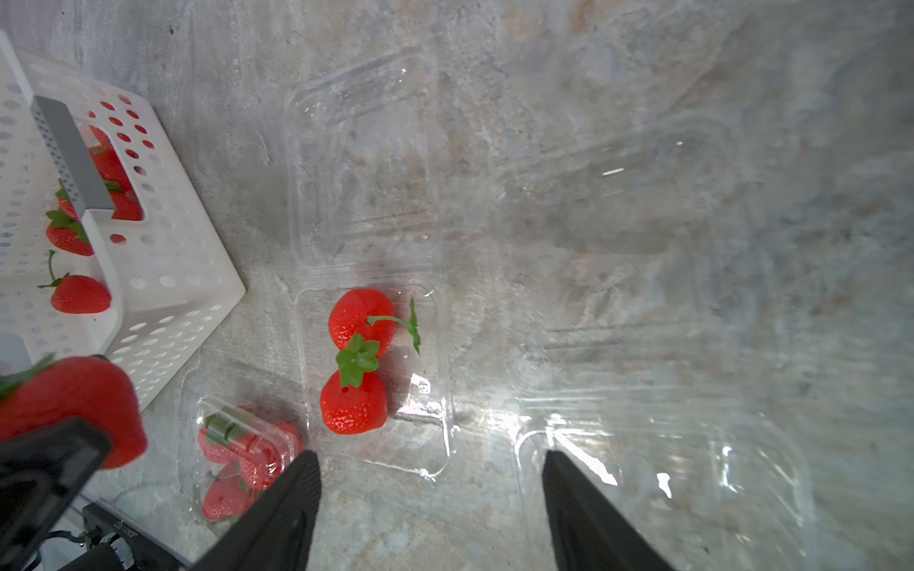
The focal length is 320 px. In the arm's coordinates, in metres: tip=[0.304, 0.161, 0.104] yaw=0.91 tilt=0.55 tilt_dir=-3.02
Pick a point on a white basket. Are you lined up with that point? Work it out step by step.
White basket: at (169, 276)
Spot straight below the gripper: (505, 368)
Offset right in the picture ≈ -0.209 m
Offset up in the picture ≈ 0.045 m
Picture right, in the arm's axes = (cos(yaw), sin(yaw)) = (cos(0.91), sin(0.91)) = (0.614, 0.790)
Picture up, in the arm's axes = (-sin(yaw), cos(yaw)) = (-0.790, 0.614)
Move = offset right × picture right + offset up × picture up = -0.209 × (0.614, 0.790) + 0.045 × (-0.790, 0.614) = (-0.164, -0.137) m
Goal = tip + move = (0.304, 0.161) + (-0.164, -0.137) = (0.140, 0.024) m
Length of the move = √((-0.164)² + (-0.137)²) = 0.214 m
Lined up (within 0.02 m)? 0.214 ≥ 0.02, so no
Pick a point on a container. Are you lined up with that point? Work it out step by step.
Container: at (363, 137)
Spot straight below the gripper: (505, 368)
Offset right in the picture ≈ -0.090 m
Offset up in the picture ≈ 0.127 m
Picture right, in the arm's axes = (cos(yaw), sin(yaw)) = (cos(0.91), sin(0.91)) = (0.614, 0.790)
Picture up, in the arm's axes = (-sin(yaw), cos(yaw)) = (-0.790, 0.614)
Move = offset right × picture right + offset up × picture up = -0.090 × (0.614, 0.790) + 0.127 × (-0.790, 0.614) = (-0.156, 0.007) m
Goal = tip + move = (0.304, 0.161) + (-0.156, 0.007) = (0.148, 0.168) m
Length of the move = √((-0.156)² + 0.007²) = 0.156 m
Lined up (within 0.02 m)? 0.156 ≥ 0.02, so no
